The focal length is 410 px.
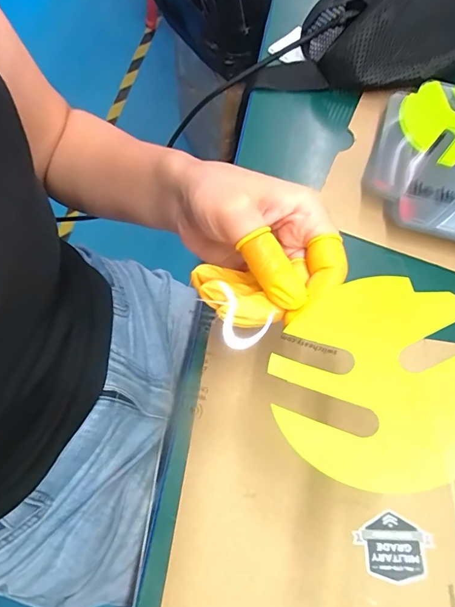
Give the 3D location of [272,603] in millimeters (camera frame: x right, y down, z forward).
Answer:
(25, 164, 211)

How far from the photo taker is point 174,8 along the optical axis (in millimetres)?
914

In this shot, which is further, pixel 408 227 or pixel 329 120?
pixel 329 120

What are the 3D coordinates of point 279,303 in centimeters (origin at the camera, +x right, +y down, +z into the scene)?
(2.8, 0.1, 20.9)

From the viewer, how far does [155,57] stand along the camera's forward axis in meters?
1.86

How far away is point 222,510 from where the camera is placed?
9.20 inches

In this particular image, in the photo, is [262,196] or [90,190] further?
[90,190]

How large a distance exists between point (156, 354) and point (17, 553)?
0.21 m

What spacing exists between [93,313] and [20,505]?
16.0 cm

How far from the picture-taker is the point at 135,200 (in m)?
0.30

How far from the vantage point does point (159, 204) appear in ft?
0.88

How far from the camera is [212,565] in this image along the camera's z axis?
0.726 feet

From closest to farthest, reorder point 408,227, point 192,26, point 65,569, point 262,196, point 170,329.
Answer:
point 262,196
point 408,227
point 65,569
point 170,329
point 192,26

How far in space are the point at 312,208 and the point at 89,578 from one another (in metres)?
0.36

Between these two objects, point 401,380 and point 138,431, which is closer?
point 401,380

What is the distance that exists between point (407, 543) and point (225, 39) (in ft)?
2.98

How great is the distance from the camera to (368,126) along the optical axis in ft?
1.21

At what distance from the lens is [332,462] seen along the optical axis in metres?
0.16

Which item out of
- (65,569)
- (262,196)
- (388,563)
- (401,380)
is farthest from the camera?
(65,569)

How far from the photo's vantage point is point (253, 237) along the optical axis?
0.678 ft

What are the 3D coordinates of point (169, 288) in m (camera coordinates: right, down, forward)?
(-0.069, -0.016, 0.508)

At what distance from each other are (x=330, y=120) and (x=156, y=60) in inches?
69.25

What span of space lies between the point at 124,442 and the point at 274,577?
21.4 cm
